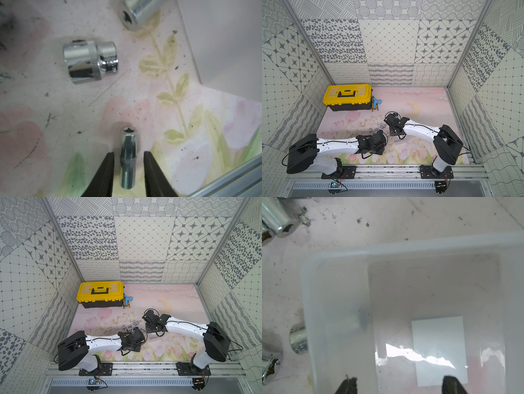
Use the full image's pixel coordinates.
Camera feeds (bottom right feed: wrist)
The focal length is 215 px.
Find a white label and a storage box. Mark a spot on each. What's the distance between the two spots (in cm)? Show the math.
White label: pixel (438, 348), depth ~ 15.2 cm
Storage box: pixel (459, 239), depth ~ 14.5 cm
Gap across the image ~ 7.3 cm
Depth gap = 15.2 - 14.5 = 0.7 cm
Distance = sqrt(gap across the image**2 + depth gap**2) = sqrt(7.3**2 + 0.7**2) = 7.3 cm
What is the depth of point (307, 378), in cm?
16.3
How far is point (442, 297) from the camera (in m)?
0.150
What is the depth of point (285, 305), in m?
0.158
